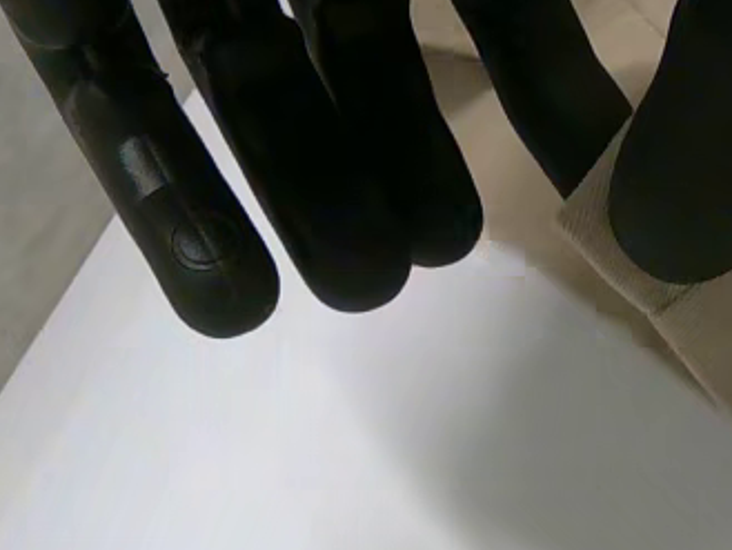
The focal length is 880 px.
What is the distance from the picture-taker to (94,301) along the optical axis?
53.4cm

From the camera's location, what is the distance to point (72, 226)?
1.938ft

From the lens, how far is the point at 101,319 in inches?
19.90

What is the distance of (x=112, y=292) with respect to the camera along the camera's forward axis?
518 millimetres
